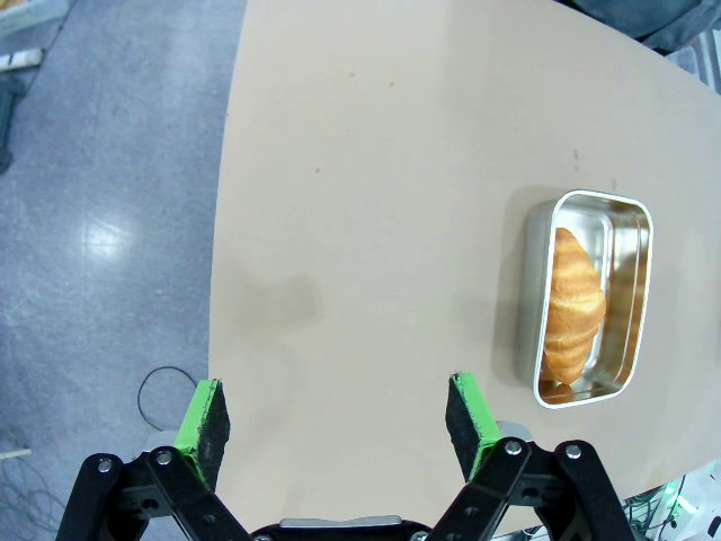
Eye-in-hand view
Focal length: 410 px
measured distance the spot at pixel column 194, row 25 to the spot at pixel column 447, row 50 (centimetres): 112.8
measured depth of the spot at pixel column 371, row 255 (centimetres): 33.3
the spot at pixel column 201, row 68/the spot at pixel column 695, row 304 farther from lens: spot at pixel column 201, row 68
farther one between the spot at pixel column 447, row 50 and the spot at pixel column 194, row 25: spot at pixel column 194, row 25
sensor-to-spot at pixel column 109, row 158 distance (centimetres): 109.1
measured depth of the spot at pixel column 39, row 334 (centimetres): 113.1
